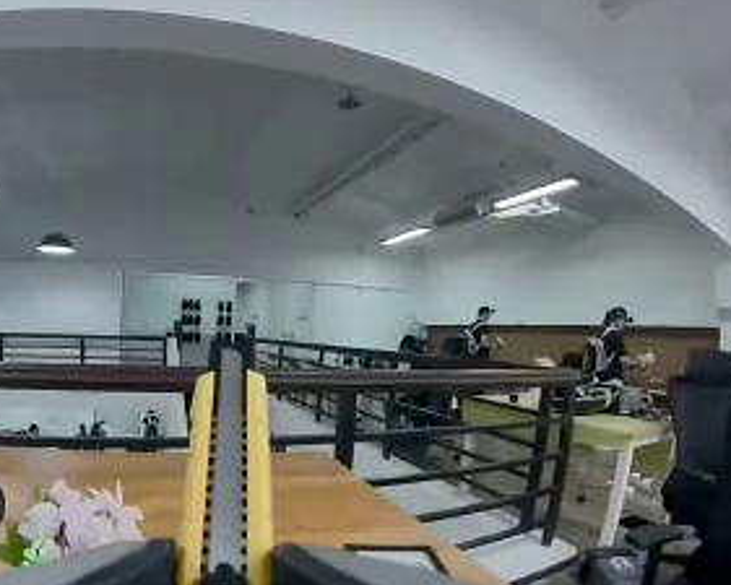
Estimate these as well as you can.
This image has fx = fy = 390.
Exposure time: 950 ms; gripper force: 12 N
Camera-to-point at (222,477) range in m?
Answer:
Roughly 0.10 meters.
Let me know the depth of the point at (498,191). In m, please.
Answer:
The camera is 6.09 meters from the point at (498,191).
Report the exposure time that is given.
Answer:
The exposure time is 950 ms.
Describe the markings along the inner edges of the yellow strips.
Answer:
a row of black notches
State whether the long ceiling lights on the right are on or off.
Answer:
on
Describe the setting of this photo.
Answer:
It is an indoor workspace with white walls, desks and dark railings on an upper level.
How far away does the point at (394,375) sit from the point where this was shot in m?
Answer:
About 1.46 meters from the camera.
